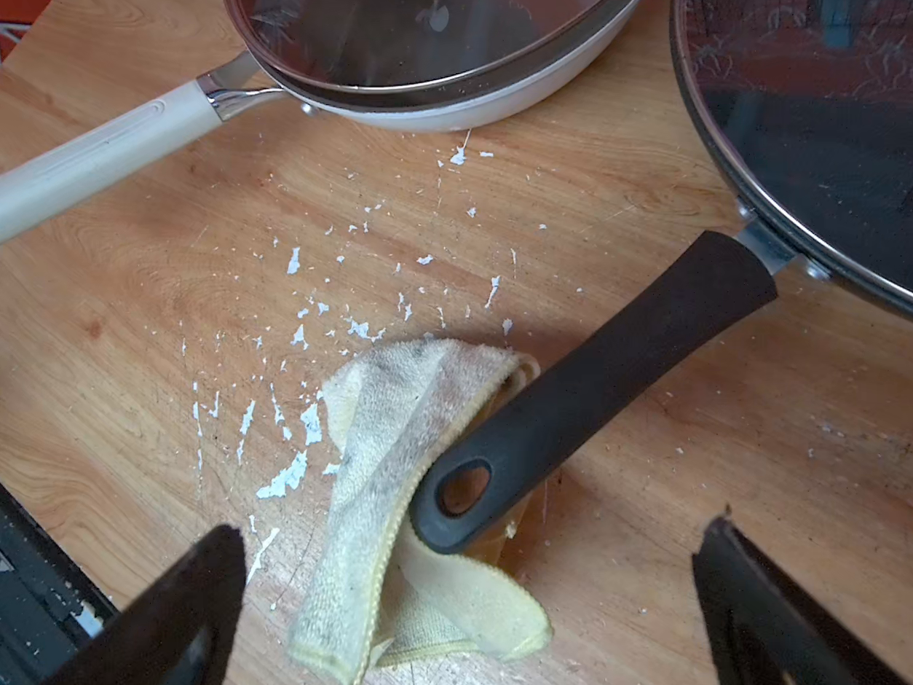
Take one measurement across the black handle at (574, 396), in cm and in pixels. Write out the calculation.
Real size ~ 16.6 cm
Edge pixels: (413, 526), (753, 254)
Size in pixels = sqrt((753 - 413)**2 + (526 - 254)**2) = 435 px
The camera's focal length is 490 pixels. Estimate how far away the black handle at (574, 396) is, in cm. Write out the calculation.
Distance from the camera = focal length * real size / size in pixels = 490 * 16.6 / 435 = 18.7 cm
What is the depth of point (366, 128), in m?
0.388
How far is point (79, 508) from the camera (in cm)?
33.6
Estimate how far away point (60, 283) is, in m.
0.412
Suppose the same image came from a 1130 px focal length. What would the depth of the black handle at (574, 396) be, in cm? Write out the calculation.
Distance from the camera = focal length * real size / size in pixels = 1130 * 16.6 / 435 = 43.1 cm
